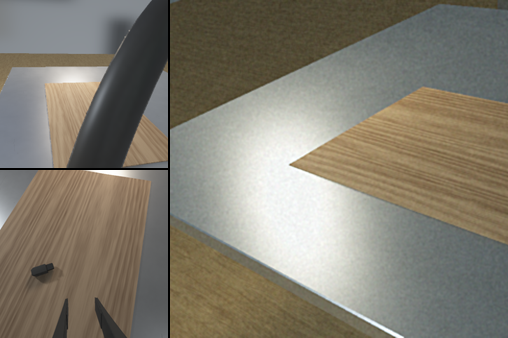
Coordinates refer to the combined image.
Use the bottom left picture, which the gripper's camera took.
Query: What's the range from the camera to the plug at <42, 269>?
1) 425 mm
2) 256 mm
Result: 2
Query: How far is the spot at <66, 218> from me, looking through this camera?
1) 332 mm
2) 187 mm
Result: 1
Query: camera to the spot at <71, 219> distance pls
1) 332 mm
2) 783 mm
3) 510 mm
4) 216 mm
Result: 1
Query: Which is the closer of the two, the spot at <3, 276> or the spot at <63, 179>?
1) the spot at <63, 179>
2) the spot at <3, 276>
Result: 2
Query: Is the spot at <145, 275> at a shallower depth than the spot at <155, 329>?
1) No
2) Yes
Result: 1
Query: What's the range from the camera to the spot at <8, 257>?
1) 278 mm
2) 140 mm
Result: 1
Query: Could you work out the distance between the plug at <42, 269> and the spot at <8, 257>?
1) 196 mm
2) 52 mm
3) 27 mm
4) 101 mm
Result: 4
